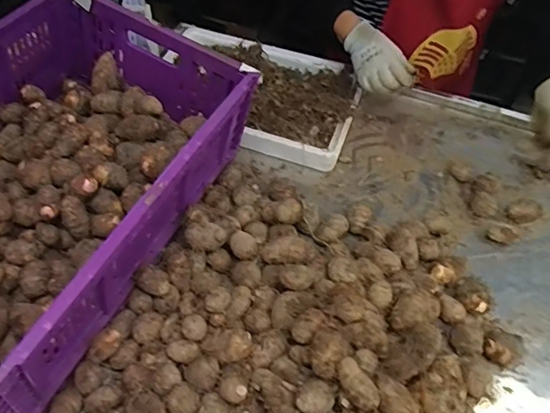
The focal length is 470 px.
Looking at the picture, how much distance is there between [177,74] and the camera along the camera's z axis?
0.78m

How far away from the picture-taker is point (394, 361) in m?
0.63

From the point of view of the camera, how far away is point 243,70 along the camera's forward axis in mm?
758

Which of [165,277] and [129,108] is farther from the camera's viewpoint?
[129,108]

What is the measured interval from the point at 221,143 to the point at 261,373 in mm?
378

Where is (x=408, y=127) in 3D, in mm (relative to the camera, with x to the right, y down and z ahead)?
(273, -167, 1052)

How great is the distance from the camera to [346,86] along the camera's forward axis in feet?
3.48

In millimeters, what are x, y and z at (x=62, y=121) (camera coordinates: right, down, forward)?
(-365, -146, 751)

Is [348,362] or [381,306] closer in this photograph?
[348,362]

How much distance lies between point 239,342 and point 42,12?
0.63 m

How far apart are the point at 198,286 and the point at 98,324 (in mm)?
160

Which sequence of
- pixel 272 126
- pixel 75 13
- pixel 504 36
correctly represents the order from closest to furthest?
pixel 75 13, pixel 272 126, pixel 504 36

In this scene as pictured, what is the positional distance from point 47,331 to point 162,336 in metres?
0.23

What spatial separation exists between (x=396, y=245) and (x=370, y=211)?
87 mm

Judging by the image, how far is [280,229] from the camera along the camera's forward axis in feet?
2.55

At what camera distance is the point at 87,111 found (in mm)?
815

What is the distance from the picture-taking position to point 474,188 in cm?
94.1

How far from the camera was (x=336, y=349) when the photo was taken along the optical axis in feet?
2.09

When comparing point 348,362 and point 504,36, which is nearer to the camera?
point 348,362

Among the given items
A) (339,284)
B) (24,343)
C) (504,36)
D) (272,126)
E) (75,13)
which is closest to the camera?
(24,343)

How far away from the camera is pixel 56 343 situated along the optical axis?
54.1 cm

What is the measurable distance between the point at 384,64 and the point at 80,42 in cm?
57.9

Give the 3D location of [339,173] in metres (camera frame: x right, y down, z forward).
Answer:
(0.118, -0.064, 0.941)
